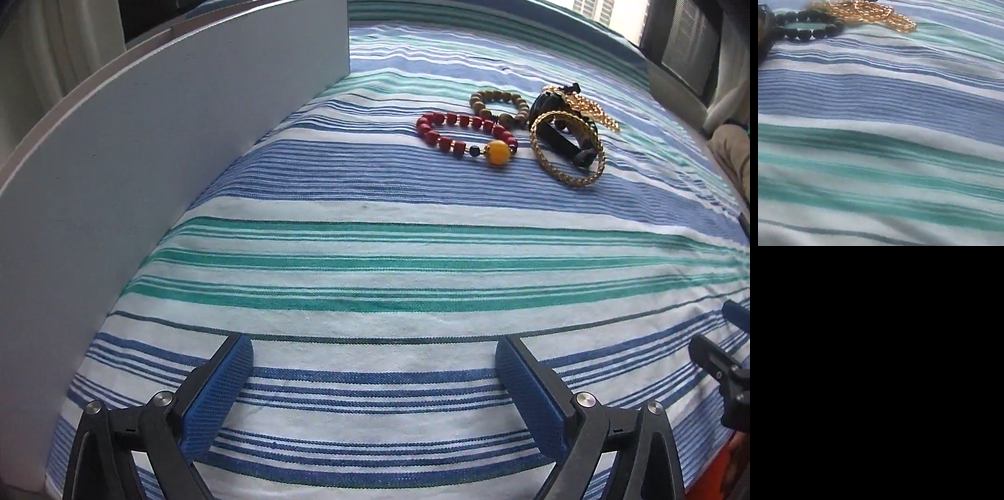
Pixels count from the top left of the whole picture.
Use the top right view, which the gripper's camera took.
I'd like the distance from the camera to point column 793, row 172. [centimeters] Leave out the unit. 13.2
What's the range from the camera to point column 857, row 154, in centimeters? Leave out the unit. 14.7
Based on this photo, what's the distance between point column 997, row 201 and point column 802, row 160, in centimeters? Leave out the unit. 10.6
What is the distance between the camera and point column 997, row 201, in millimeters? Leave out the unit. 138
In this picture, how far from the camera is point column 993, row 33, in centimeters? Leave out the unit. 32.0
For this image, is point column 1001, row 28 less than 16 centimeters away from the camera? No
